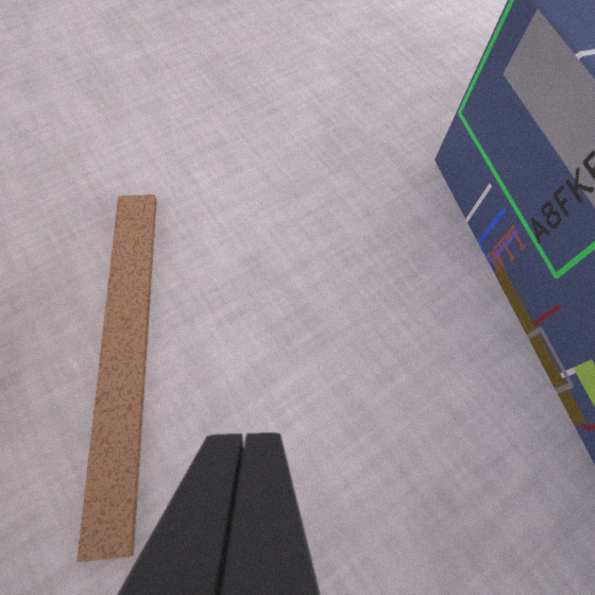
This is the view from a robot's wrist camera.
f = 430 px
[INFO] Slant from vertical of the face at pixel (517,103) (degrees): 0 degrees
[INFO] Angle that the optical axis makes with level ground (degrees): 65 degrees
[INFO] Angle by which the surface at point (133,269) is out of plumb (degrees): 90 degrees
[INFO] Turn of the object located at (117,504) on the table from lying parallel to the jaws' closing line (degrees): 87 degrees
